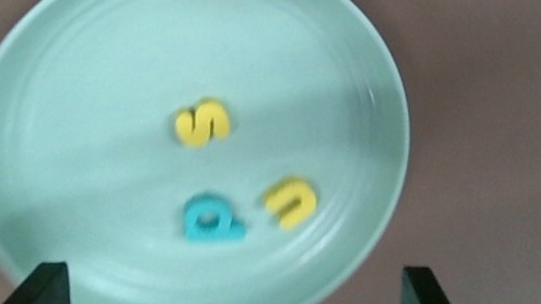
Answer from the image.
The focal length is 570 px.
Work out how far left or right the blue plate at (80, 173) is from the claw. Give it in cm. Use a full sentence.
Seen from the wrist camera, the blue plate at (80, 173) is offset from the fingertips by 8.2 cm to the left.
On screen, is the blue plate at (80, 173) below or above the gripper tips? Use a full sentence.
The blue plate at (80, 173) appears above the gripper tips in the image.
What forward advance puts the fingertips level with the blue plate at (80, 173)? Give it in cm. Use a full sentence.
The forward offset of the blue plate at (80, 173) from the gripper's fingertips along the tool axis is 10.5 cm.
